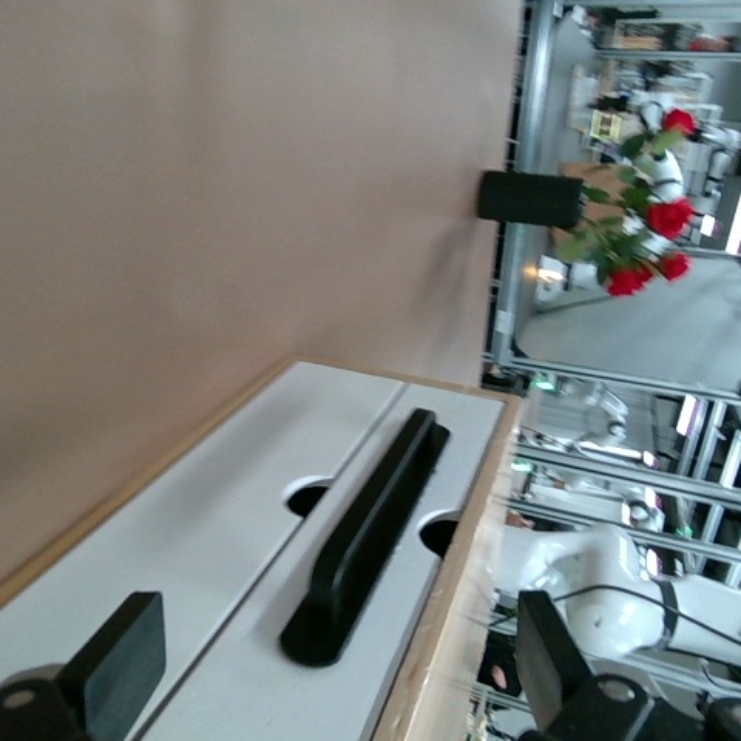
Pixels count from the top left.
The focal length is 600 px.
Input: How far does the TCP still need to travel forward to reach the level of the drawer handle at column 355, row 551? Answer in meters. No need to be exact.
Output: 0.12 m.
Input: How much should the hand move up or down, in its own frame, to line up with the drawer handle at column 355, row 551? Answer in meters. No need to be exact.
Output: 0.03 m down.
